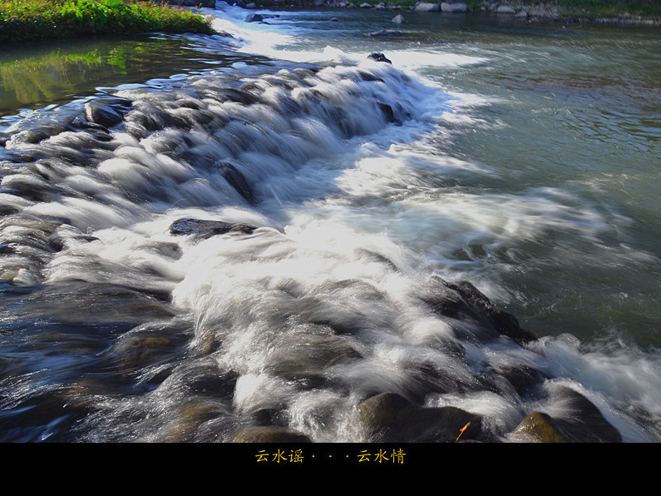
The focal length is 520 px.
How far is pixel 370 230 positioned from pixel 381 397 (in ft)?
10.7

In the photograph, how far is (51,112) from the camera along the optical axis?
7.20 m

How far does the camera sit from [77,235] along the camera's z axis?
15.1ft

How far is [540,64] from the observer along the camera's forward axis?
55.6ft

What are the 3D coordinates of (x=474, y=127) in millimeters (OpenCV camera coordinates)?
(2876, -2403, 10323)

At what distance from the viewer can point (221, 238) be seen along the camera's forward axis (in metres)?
4.86

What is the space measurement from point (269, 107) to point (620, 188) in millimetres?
5602

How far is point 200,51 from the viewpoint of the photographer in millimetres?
13716

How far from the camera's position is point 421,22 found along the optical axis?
29348 millimetres

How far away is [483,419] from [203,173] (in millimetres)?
4936

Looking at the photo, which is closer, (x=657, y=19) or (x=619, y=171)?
(x=619, y=171)

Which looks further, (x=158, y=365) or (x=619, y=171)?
(x=619, y=171)

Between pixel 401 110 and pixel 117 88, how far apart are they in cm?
586

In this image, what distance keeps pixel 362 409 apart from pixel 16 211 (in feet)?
12.6

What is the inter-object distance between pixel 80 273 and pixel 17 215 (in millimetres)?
1228

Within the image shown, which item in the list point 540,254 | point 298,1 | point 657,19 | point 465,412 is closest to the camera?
point 465,412

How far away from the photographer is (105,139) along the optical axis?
6.57 metres

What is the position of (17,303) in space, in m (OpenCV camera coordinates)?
(-2.12, 0.37, 3.49)

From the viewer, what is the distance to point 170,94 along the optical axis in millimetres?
8474

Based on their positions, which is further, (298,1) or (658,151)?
(298,1)

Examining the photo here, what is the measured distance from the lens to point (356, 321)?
141 inches

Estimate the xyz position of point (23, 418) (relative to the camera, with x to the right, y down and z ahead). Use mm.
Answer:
(-1544, 856, 2596)

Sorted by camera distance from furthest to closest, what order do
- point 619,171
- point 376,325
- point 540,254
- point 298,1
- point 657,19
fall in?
point 298,1
point 657,19
point 619,171
point 540,254
point 376,325
